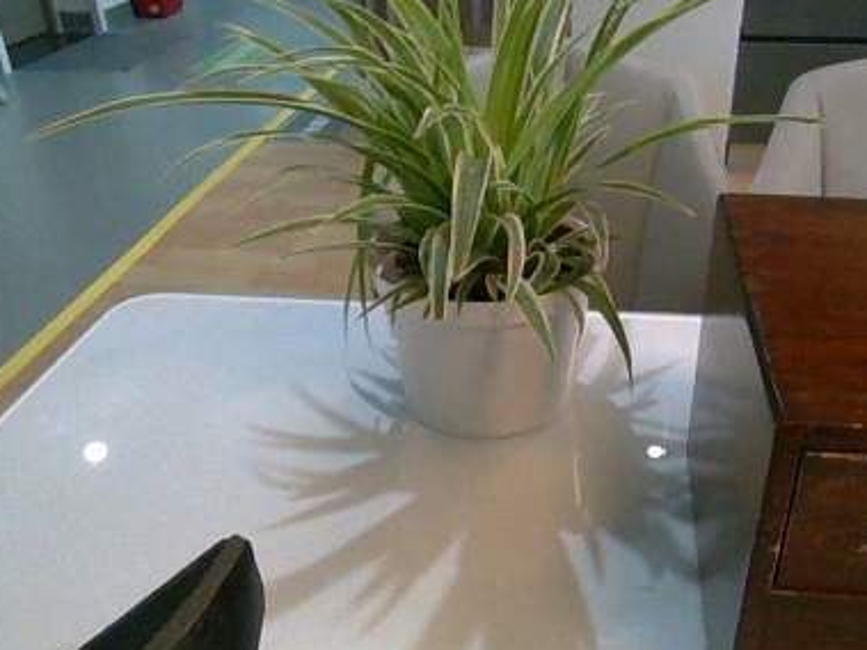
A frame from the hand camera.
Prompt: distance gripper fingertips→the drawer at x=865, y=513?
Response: 31.8 centimetres

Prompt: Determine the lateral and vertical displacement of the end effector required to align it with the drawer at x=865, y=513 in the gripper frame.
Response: 13.3 centimetres right, then 17.7 centimetres down

